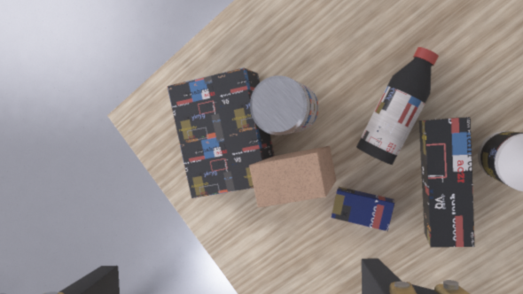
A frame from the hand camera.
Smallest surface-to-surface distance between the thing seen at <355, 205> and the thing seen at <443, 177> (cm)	4.1
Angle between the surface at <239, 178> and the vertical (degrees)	90
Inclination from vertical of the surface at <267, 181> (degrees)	90
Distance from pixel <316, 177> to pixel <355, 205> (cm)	12.2
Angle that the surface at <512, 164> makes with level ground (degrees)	53
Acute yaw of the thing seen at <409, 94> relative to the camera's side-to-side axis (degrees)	65
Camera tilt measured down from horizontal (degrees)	73
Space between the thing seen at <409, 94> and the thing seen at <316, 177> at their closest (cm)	4.0
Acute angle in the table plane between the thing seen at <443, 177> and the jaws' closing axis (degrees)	86
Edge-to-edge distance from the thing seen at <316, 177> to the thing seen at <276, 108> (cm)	2.9
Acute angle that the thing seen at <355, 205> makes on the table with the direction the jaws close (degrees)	12
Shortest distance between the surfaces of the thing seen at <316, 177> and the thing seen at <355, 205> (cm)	1.0
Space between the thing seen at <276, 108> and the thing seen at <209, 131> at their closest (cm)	0.8
